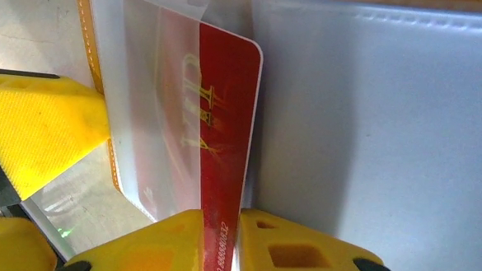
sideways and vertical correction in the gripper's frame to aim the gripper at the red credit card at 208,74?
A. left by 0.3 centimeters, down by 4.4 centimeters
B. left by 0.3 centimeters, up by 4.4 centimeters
B
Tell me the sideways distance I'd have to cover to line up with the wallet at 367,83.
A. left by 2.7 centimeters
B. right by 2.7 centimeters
B
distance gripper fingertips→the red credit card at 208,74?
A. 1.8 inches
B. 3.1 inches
A
